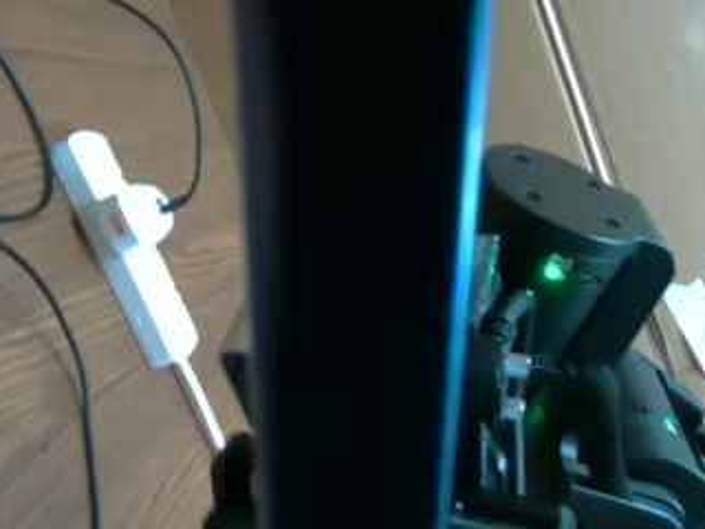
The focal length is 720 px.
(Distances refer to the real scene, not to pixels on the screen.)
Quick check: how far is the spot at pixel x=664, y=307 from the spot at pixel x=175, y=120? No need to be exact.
roughly 26 inches

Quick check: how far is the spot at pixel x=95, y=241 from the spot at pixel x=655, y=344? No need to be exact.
roughly 28 inches

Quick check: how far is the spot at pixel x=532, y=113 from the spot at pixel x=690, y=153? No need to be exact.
roughly 8 inches

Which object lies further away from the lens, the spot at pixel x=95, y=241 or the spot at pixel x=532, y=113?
the spot at pixel x=532, y=113

